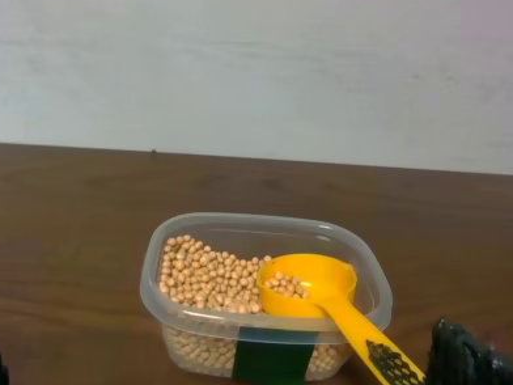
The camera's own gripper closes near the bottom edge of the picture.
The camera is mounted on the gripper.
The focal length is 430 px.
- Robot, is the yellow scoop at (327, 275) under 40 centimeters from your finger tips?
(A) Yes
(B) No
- (A) Yes
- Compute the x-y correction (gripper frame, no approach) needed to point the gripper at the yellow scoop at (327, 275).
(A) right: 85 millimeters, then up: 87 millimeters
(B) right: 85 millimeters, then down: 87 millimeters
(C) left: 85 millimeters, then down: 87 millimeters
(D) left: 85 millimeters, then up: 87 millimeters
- (B) right: 85 millimeters, then down: 87 millimeters
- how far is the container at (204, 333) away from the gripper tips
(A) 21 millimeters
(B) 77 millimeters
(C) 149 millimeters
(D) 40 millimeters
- (C) 149 millimeters
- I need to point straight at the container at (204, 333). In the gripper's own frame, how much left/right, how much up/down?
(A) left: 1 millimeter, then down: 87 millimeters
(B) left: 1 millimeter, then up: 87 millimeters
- (A) left: 1 millimeter, then down: 87 millimeters
